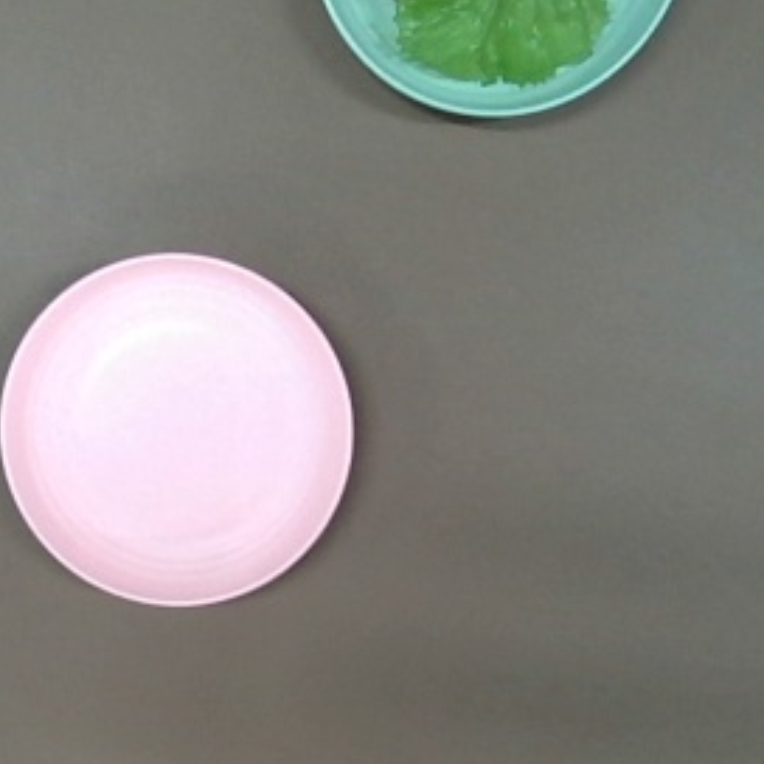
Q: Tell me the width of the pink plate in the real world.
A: Approximately 201 millimetres.
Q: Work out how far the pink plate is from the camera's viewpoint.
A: Roughly 632 millimetres.
